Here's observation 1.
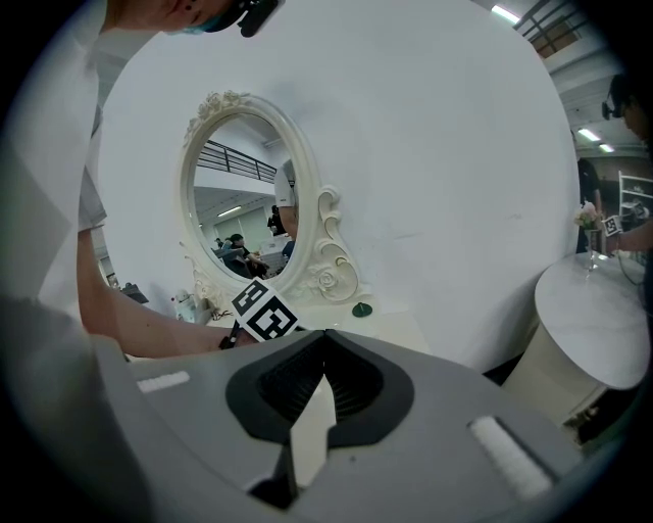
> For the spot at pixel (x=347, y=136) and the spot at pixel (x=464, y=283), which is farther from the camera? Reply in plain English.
Of the two, the spot at pixel (x=347, y=136) and the spot at pixel (x=464, y=283), the farther is the spot at pixel (x=464, y=283).
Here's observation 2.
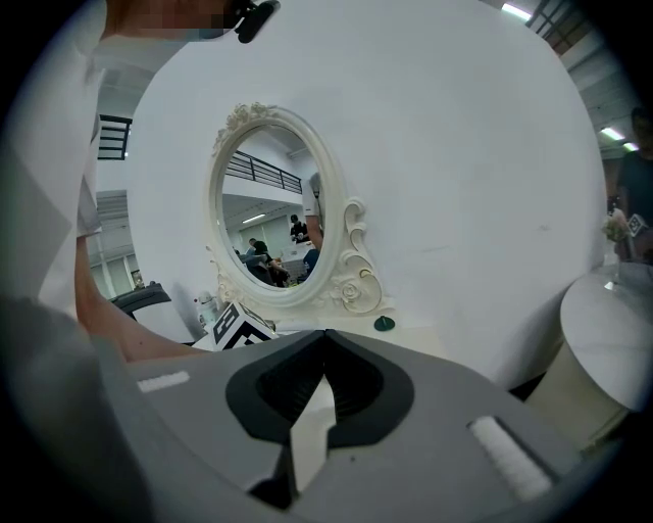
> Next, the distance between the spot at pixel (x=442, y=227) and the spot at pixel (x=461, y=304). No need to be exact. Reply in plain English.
The segment joining the spot at pixel (x=442, y=227) and the spot at pixel (x=461, y=304) has a length of 26 centimetres.
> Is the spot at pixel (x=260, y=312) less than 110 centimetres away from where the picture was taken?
Yes.
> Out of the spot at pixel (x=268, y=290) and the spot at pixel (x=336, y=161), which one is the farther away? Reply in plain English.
Of the pair the spot at pixel (x=268, y=290) and the spot at pixel (x=336, y=161), the one farther out is the spot at pixel (x=268, y=290).
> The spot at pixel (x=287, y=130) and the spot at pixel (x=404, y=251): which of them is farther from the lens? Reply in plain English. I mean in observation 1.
Depth comparison of the spot at pixel (x=287, y=130) and the spot at pixel (x=404, y=251): the farther is the spot at pixel (x=404, y=251).
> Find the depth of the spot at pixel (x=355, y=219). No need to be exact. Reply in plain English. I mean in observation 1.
The spot at pixel (x=355, y=219) is at a depth of 39 centimetres.
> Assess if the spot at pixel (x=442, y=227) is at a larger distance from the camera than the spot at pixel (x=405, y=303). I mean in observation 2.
No.
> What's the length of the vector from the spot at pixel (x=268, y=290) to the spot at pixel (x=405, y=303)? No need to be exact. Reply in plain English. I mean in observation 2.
The spot at pixel (x=268, y=290) and the spot at pixel (x=405, y=303) are 47 centimetres apart.
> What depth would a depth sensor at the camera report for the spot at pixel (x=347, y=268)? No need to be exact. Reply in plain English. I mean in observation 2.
The distance between the camera and the spot at pixel (x=347, y=268) comes out to 41 centimetres.
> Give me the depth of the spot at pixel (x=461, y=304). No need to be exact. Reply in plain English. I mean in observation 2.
Seen from the camera, the spot at pixel (x=461, y=304) lies at a depth of 37 centimetres.
